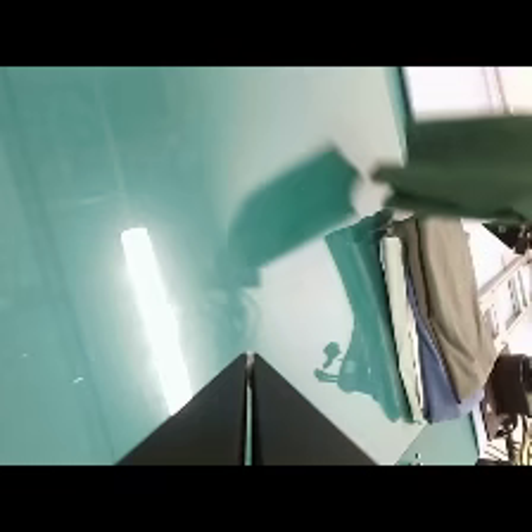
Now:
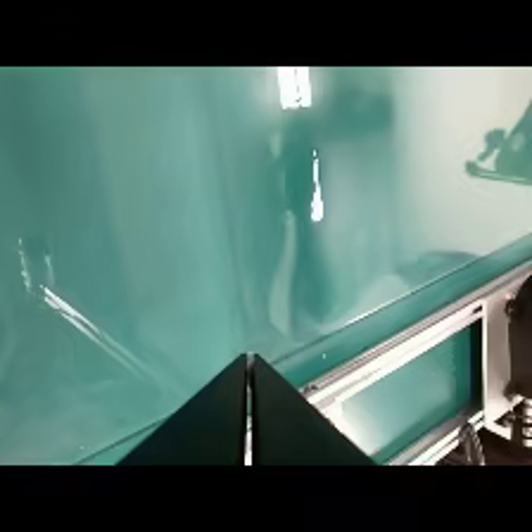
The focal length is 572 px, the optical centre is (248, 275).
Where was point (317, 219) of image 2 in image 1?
out of view
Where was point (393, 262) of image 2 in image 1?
out of view
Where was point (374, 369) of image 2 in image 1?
out of view
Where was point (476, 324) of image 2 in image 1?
out of view
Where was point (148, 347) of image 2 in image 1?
out of view
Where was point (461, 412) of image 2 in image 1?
out of view
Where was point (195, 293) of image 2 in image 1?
out of view
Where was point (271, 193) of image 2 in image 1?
out of view
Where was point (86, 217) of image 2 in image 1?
out of view
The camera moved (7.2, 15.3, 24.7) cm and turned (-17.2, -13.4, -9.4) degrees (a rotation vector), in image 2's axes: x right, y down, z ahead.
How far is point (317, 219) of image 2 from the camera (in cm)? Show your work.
In image 1: out of view, so can't triangulate
Depth by eye ~ 43.2 cm
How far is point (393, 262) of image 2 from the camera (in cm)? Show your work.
In image 1: out of view, so can't triangulate
Depth by eye ~ 49.4 cm
